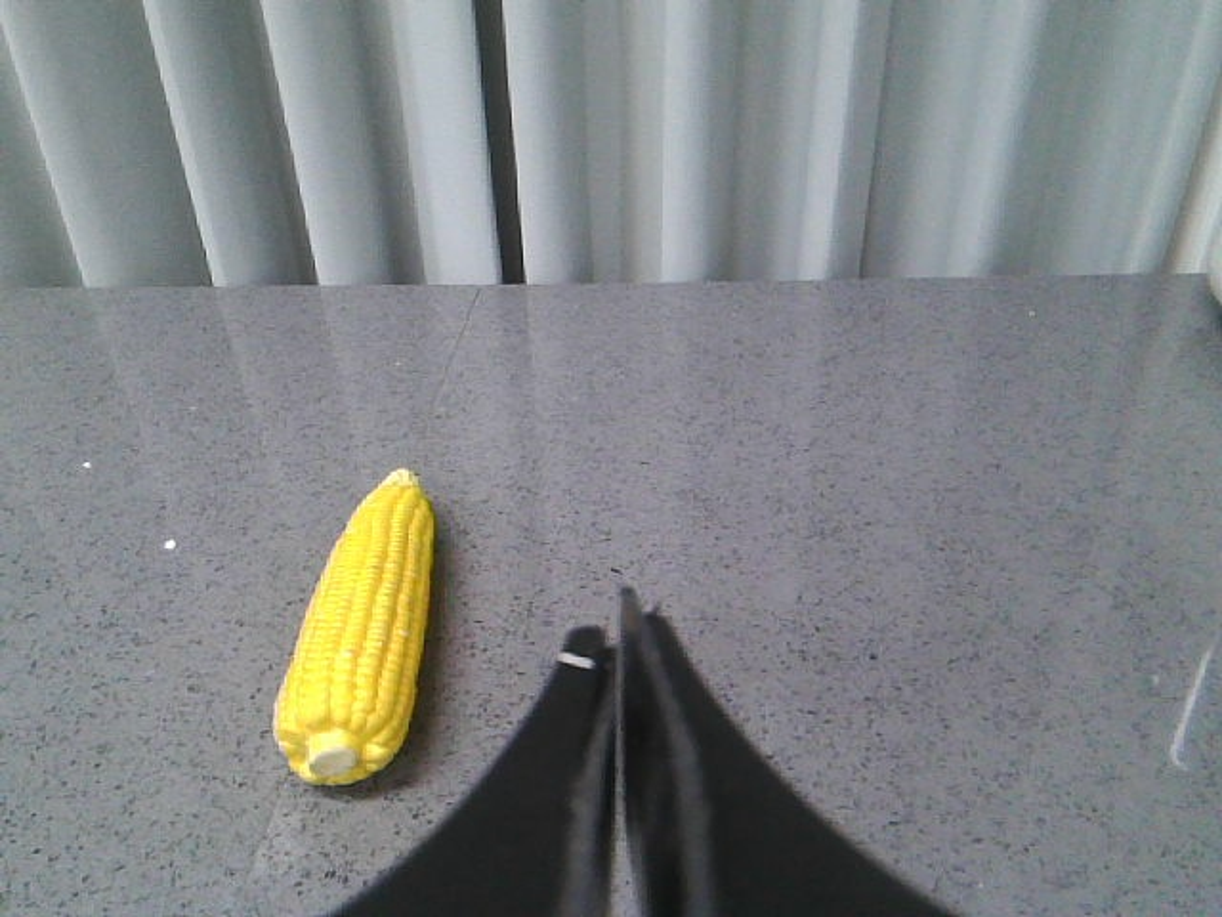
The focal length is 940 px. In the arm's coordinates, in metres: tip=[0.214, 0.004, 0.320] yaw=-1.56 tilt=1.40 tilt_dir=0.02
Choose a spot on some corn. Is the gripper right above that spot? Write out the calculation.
Corn: pixel (346, 698)
Spot straight below the gripper: below the image
Error right in the image ≈ -0.109 m
Error up in the image ≈ 0.161 m
Image right, in the arm's axes = (cos(yaw), sin(yaw)) = (cos(-1.56), sin(-1.56)) = (0.011, -1.000)
Image up, in the arm's axes = (-sin(yaw), cos(yaw)) = (1.000, 0.011)
Move = error right × image right + error up × image up = -0.109 × (0.011, -1.000) + 0.161 × (1.000, 0.011) = (0.160, 0.111) m
New position = tip + move = (0.214, 0.004) + (0.160, 0.111) = (0.374, 0.115) m
Length of the move = √(0.160² + 0.111²) = 0.195 m
Lined up (within 0.02 m)? 0.195 ≥ 0.02, so no
